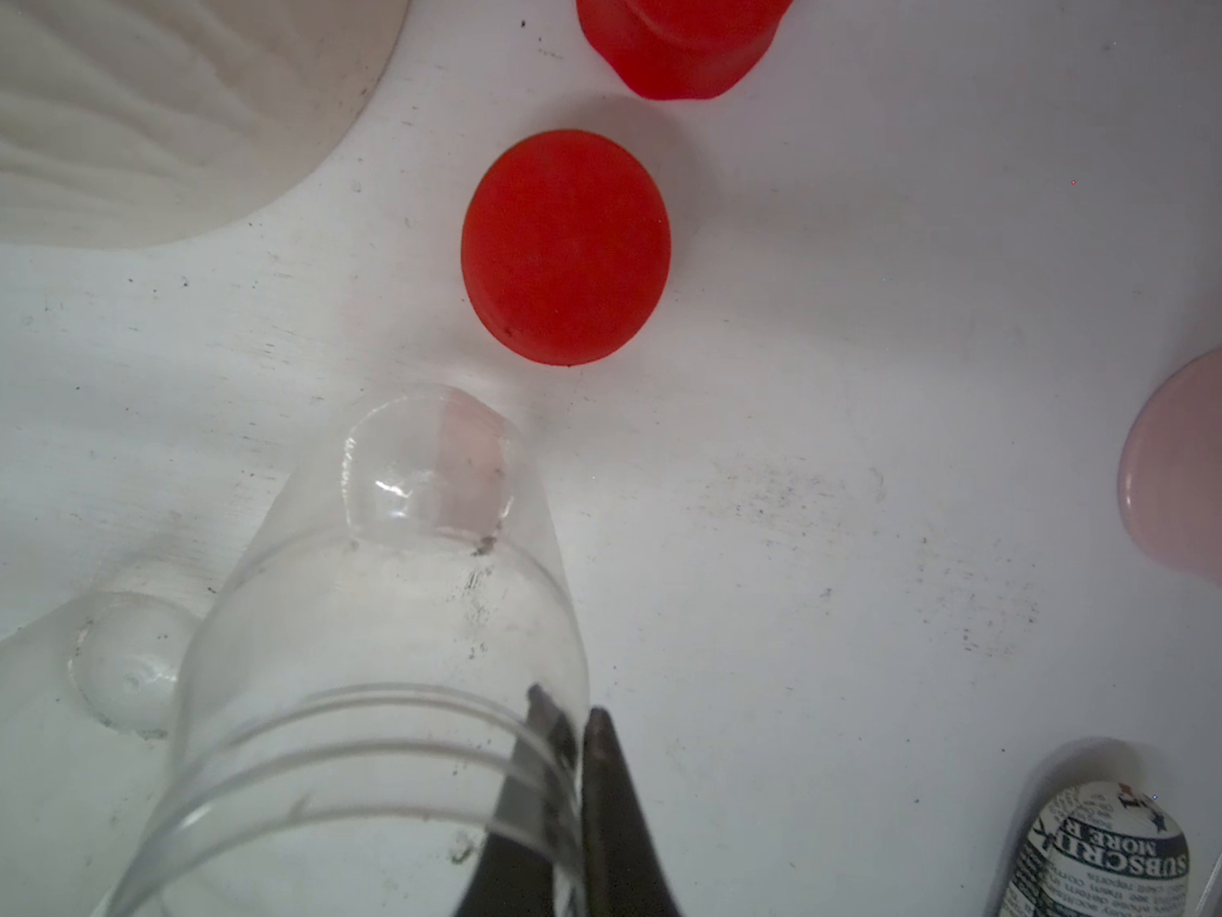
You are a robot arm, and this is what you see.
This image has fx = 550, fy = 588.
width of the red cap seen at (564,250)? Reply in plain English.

Around 6.4 centimetres across.

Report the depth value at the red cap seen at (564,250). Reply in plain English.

Close to 16.7 centimetres.

